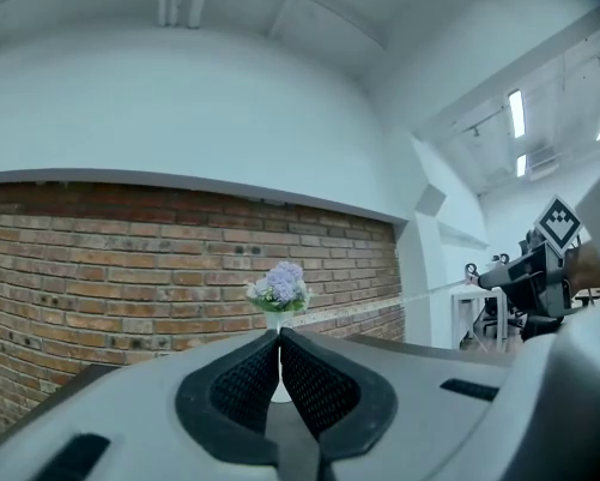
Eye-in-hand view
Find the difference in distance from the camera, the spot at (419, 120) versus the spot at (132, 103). The front-to-back separation from the spot at (132, 103) back to the spot at (419, 120) is 729 millimeters.
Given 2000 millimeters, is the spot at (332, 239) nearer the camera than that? yes
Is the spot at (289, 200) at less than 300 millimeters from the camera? no
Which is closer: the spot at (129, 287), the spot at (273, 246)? In this photo, of the spot at (129, 287) and the spot at (273, 246), the one closer to the camera is the spot at (129, 287).
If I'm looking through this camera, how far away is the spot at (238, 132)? The spot at (238, 132) has a depth from the camera of 667 millimeters.
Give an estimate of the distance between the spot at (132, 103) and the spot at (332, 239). distance from the spot at (132, 103) to the spot at (332, 239) is roughly 1133 millimeters
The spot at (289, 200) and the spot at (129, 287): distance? Measured point to point, the spot at (289, 200) and the spot at (129, 287) are 723 millimeters apart.
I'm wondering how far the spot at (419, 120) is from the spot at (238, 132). The straight-line distance between the spot at (238, 132) and the spot at (419, 120) is 1387 millimeters.
